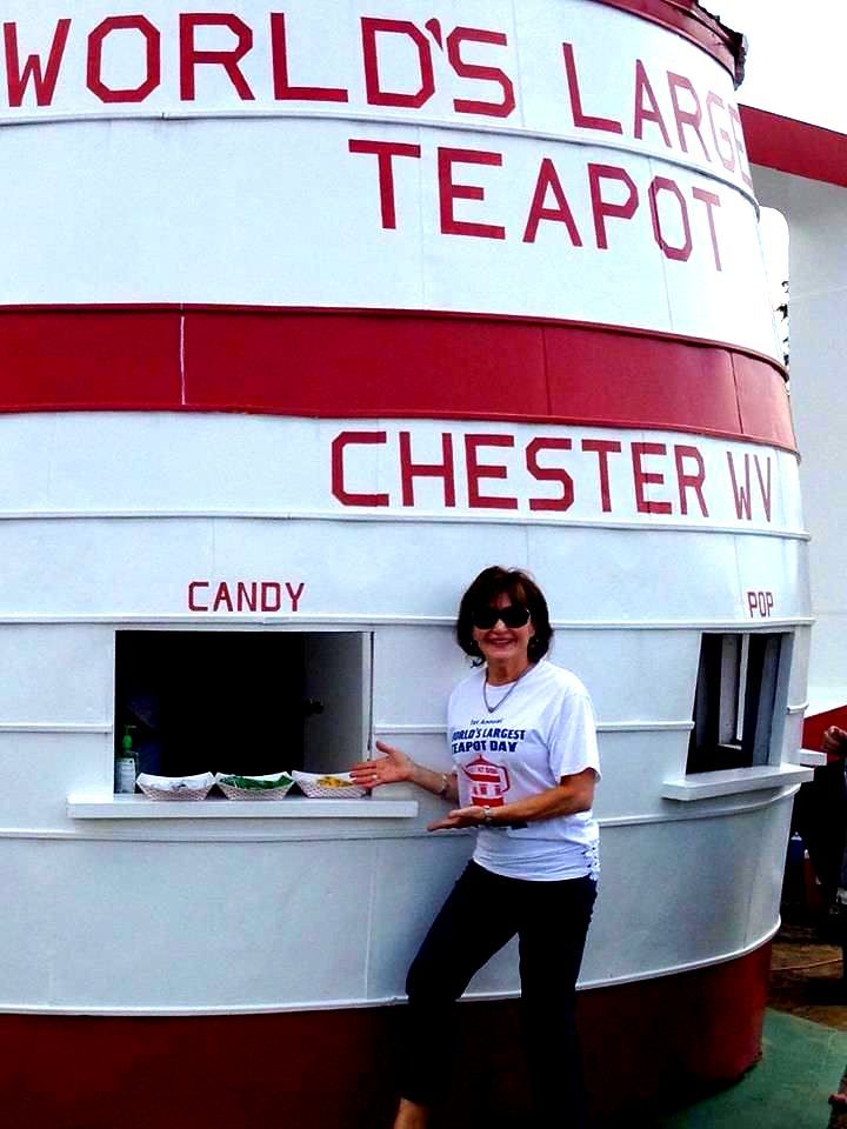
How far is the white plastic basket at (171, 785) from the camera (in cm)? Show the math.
Opposite edges: (136, 785), (215, 784)
Real size ≈ 24.6 cm
Size in pixels = √((215 − 136)² + (785 − 784)²) = 79 px
Focal length ≈ 1540 px
Distance = focal length × real size ÷ size in pixels = 1540 × 24.6 ÷ 79 = 479.5 cm
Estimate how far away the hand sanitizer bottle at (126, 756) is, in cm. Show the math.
Opposite edges: (126, 725), (126, 795)
Real size ≈ 22.4 cm
Size in pixels = 795 − 725 = 70 px
Distance = focal length × real size ÷ size in pixels = 1540 × 22.4 ÷ 70 = 492.8 cm
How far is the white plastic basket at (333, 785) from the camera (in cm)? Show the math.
Opposite edges: (295, 785), (362, 787)
Real size ≈ 21.6 cm
Size in pixels = √((362 − 295)² + (787 − 785)²) = 67 px
Distance = focal length × real size ÷ size in pixels = 1540 × 21.6 ÷ 67 = 496.5 cm
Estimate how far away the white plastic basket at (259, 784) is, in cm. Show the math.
Opposite edges: (216, 785), (293, 783)
Real size ≈ 24.6 cm
Size in pixels = √((293 − 216)² + (785 − 783)²) = 77 px
Distance = focal length × real size ÷ size in pixels = 1540 × 24.6 ÷ 77 = 492.0 cm
